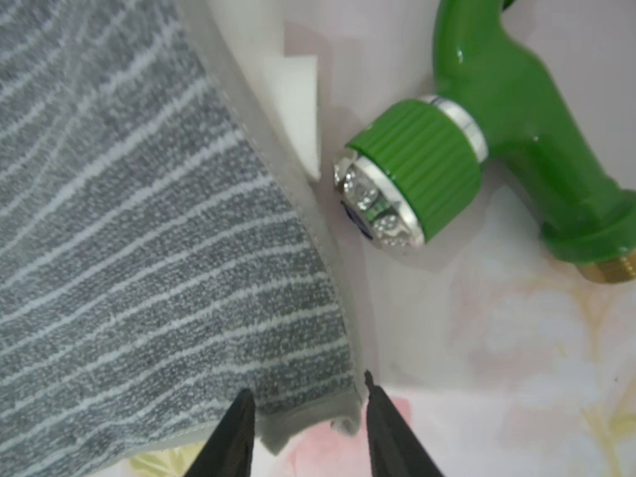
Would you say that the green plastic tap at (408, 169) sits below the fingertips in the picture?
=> No.
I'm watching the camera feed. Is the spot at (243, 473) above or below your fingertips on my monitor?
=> Below.
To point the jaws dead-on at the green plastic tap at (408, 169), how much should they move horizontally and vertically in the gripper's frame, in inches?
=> Right by 1.0 in, up by 2.8 in.
